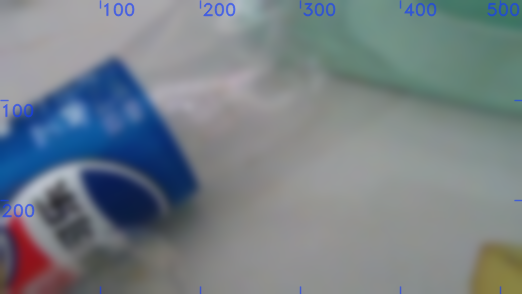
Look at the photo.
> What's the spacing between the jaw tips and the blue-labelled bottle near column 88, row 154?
2.6 in
